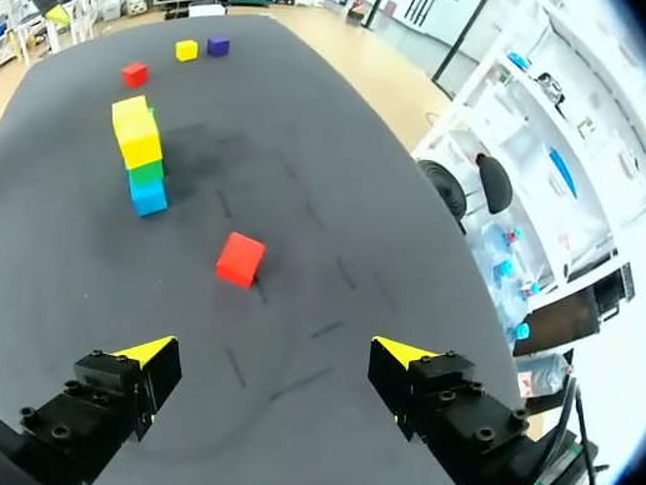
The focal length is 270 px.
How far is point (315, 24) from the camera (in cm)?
227.5
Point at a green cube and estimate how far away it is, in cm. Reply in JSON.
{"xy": [149, 173], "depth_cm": 19.3}
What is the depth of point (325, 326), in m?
0.226
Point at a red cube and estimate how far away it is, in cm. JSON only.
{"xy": [241, 256], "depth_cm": 20.4}
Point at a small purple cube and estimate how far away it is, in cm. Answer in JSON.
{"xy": [216, 45], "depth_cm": 35.7}
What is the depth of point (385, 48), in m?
2.419
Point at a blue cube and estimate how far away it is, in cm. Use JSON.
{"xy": [149, 198], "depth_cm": 21.2}
